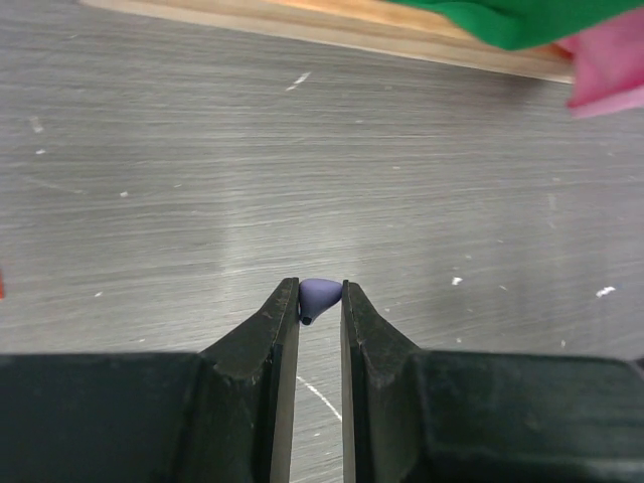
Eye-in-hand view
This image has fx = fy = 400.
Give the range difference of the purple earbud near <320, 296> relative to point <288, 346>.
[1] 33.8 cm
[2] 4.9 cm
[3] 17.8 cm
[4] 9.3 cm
2
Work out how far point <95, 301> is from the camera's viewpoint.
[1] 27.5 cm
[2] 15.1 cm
1
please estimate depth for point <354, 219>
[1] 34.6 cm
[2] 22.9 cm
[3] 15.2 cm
1
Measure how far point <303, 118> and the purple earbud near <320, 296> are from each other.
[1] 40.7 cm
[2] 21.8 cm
2
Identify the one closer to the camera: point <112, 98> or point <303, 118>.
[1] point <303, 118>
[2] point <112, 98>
2
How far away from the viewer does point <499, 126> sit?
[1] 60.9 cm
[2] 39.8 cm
2
